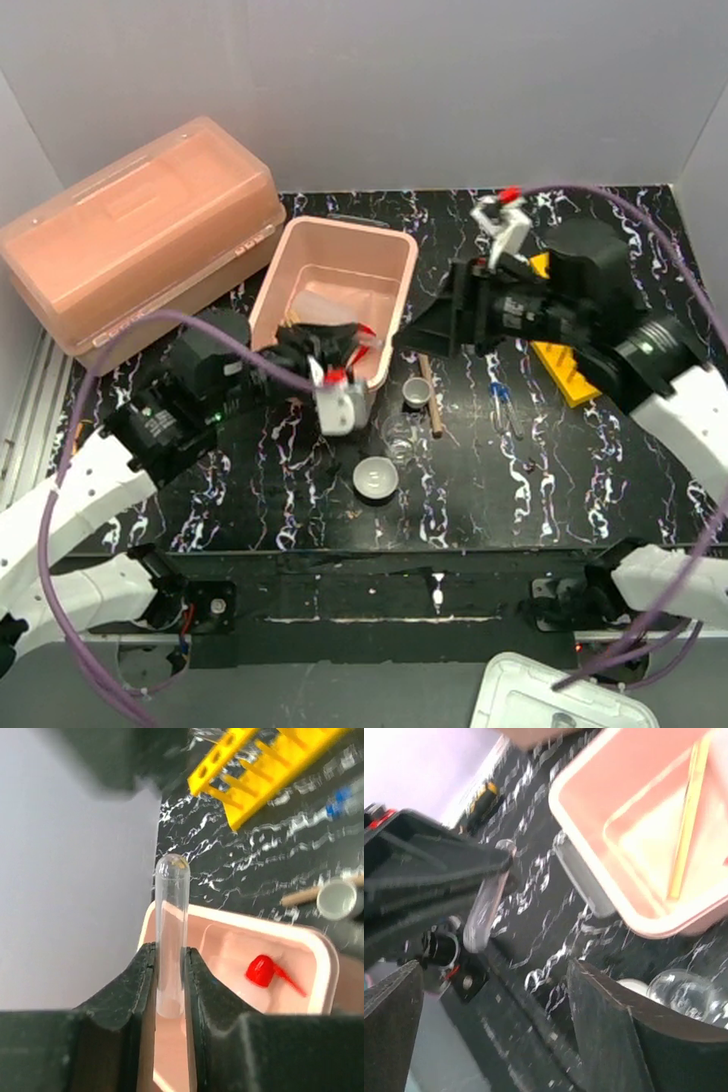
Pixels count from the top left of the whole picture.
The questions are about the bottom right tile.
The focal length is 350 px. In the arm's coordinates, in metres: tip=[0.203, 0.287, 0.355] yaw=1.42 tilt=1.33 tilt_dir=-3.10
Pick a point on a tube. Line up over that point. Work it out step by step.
Tube: pixel (484, 904)
Going straight down, the gripper lands at: (675, 1023)
Gap right in the picture ≈ -0.018 m
Gap up in the picture ≈ 0.041 m
Picture right, in the arm's axes = (cos(yaw), sin(yaw)) = (cos(1.42), sin(1.42)) = (0.150, 0.989)
Picture up, in the arm's axes = (-sin(yaw), cos(yaw)) = (-0.989, 0.150)
Move = gap right · picture right + gap up · picture up = -0.018 · (0.150, 0.989) + 0.041 · (-0.989, 0.150) = (-0.043, -0.012) m
New position = tip + move = (0.203, 0.287) + (-0.043, -0.012) = (0.160, 0.275) m
Distance to move = √((-0.043)² + (-0.012)²) = 0.045 m
Lined up to begin with (within 0.02 m)? 0.045 ≥ 0.02, so no
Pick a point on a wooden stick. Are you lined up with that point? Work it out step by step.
Wooden stick: pixel (687, 811)
Going straight down, the gripper lands at: (675, 1023)
Gap right in the picture ≈ 0.069 m
Gap up in the picture ≈ 0.224 m
Picture right, in the arm's axes = (cos(yaw), sin(yaw)) = (cos(1.42), sin(1.42)) = (0.150, 0.989)
Picture up, in the arm's axes = (-sin(yaw), cos(yaw)) = (-0.989, 0.150)
Move = gap right · picture right + gap up · picture up = 0.069 · (0.150, 0.989) + 0.224 · (-0.989, 0.150) = (-0.211, 0.102) m
New position = tip + move = (0.203, 0.287) + (-0.211, 0.102) = (-0.008, 0.389) m
Distance to move = √((-0.211)² + 0.102²) = 0.234 m
Lined up (within 0.02 m)? 0.234 ≥ 0.02, so no
